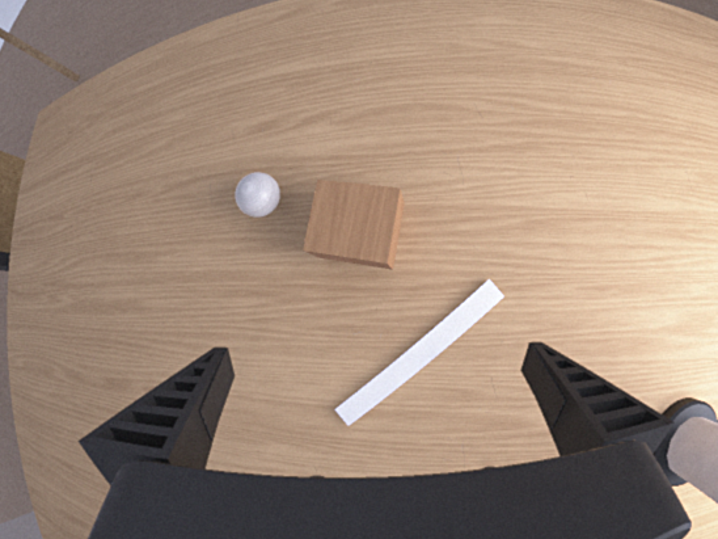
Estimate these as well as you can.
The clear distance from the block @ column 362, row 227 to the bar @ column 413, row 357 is 6.2 centimeters.
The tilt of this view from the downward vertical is 14 deg.
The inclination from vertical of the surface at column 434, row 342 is 90 deg.
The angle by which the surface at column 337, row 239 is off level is 0 deg.
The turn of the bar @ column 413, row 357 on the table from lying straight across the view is 40 deg.
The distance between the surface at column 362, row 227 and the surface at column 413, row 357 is 11.7 centimeters.
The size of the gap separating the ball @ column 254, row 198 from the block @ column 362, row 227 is 4.3 centimeters.
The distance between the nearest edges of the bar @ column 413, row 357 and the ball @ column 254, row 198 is 17.7 centimeters.
